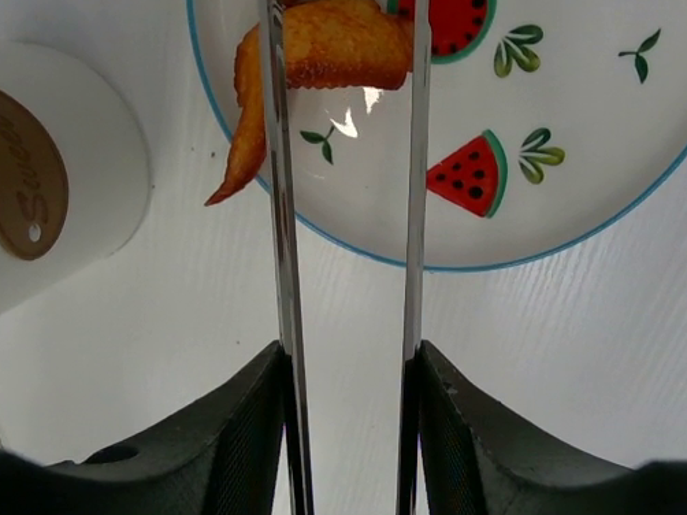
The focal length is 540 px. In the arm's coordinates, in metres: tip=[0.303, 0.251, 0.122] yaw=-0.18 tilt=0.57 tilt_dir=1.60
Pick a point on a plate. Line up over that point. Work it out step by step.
Plate: pixel (589, 59)
Where the gripper would land: (377, 261)
Offset right in the picture ≈ 0.080 m
Offset up in the picture ≈ 0.083 m
Picture right, in the arm's axes = (cos(yaw), sin(yaw)) = (cos(-0.18), sin(-0.18)) = (0.984, -0.179)
Picture up, in the arm's axes = (-sin(yaw), cos(yaw)) = (0.179, 0.984)
Move = offset right * picture right + offset up * picture up = 0.080 * (0.984, -0.179) + 0.083 * (0.179, 0.984) = (0.094, 0.067) m
Goal = tip + move = (0.303, 0.251) + (0.094, 0.067) = (0.397, 0.318) m
Length of the move = sqrt(0.094^2 + 0.067^2) = 0.115 m
Lined up before moving (within 0.02 m)? 0.115 >= 0.02, so no
